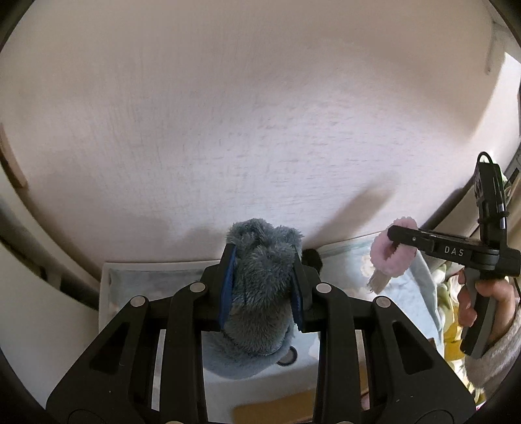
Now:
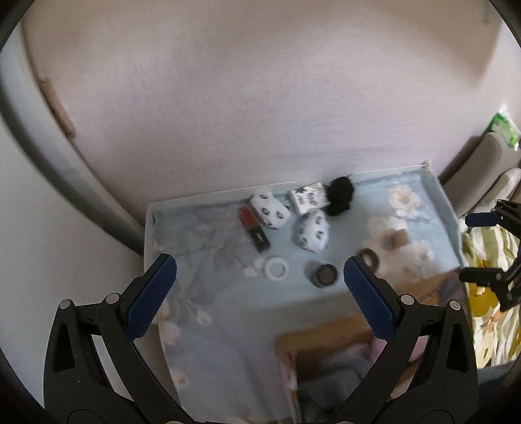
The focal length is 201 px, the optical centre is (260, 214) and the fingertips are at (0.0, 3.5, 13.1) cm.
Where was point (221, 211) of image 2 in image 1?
[179, 280]
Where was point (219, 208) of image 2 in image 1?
[177, 277]
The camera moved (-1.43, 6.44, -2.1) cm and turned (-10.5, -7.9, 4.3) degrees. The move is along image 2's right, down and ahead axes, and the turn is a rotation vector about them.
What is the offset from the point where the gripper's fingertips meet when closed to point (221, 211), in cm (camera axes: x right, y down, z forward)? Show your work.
In image 1: (179, 280)
Lens distortion: too large to triangulate
Estimated depth ~ 35.2 cm
Right of the camera = (x - centre x) * depth / focal length = (221 - 260) * 35.2 / 201 = -6.8 cm
Down from the camera = (y - centre y) * depth / focal length = (211 - 214) * 35.2 / 201 = -0.5 cm
From the fingertips = (right, down, depth) - fingertips = (-6.8, -0.5, 35.2) - (0.0, 3.5, 13.1) = (-6.8, -4.0, 22.1) cm
Between the fingers? no
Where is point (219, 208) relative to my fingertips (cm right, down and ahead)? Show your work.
In image 1: (177, 277)
Lens distortion: too large to triangulate
Estimated depth ~ 35.4 cm
Right of the camera ~ -7.2 cm
Down from the camera ~ -0.9 cm
From the fingertips = (right, down, depth) - fingertips = (-7.2, -0.9, 35.4) - (0.0, 3.5, 13.1) = (-7.2, -4.4, 22.3) cm
Between the fingers? no
